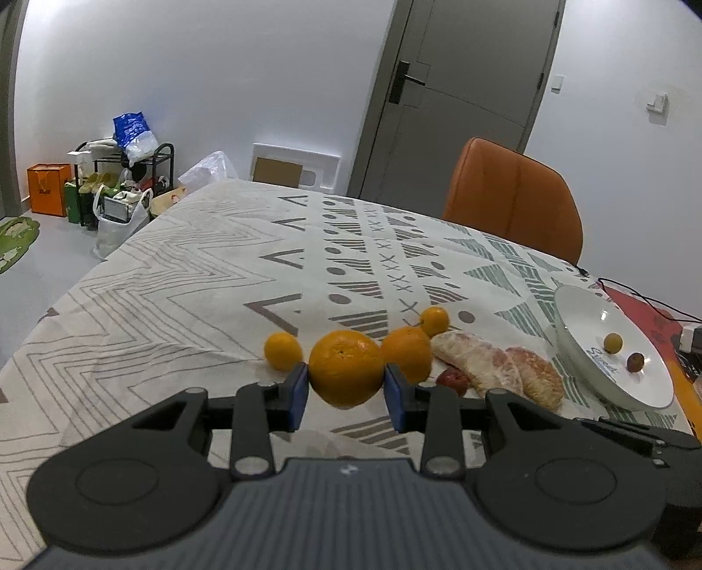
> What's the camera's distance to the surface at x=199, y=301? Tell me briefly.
It's 9.2 inches away.
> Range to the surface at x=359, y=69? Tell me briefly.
About 52.0 inches.
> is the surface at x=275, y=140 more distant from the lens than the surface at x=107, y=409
Yep.
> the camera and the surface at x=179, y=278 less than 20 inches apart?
Yep.
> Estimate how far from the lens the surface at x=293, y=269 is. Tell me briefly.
11.7 inches from the camera.
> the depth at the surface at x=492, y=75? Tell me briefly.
Looks like 51.1 inches.
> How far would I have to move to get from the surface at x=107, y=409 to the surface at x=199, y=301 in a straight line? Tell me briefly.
It comes to 4.4 inches.
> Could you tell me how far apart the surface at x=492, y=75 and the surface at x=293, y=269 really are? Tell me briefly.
Around 66.6 inches, point to point.
